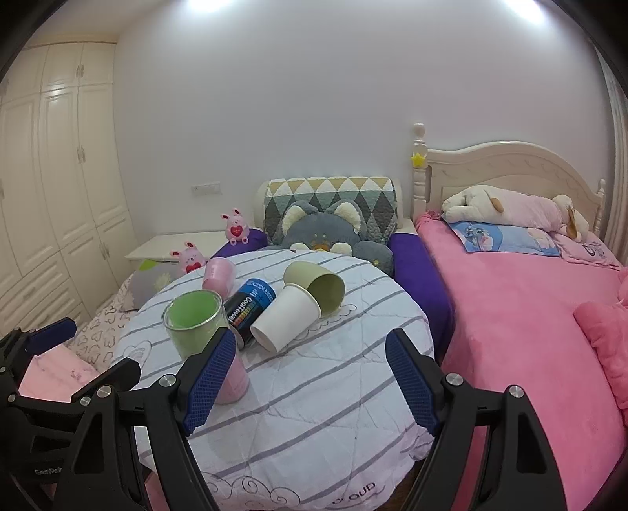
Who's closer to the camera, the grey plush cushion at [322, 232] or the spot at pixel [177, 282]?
the spot at pixel [177, 282]
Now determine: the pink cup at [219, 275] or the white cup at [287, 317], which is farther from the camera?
the pink cup
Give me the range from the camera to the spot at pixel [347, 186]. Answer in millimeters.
1142 mm
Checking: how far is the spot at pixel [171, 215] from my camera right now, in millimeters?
1608 mm
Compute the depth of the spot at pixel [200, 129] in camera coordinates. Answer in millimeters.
1236 mm
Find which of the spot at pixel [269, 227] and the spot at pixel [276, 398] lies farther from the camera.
the spot at pixel [269, 227]
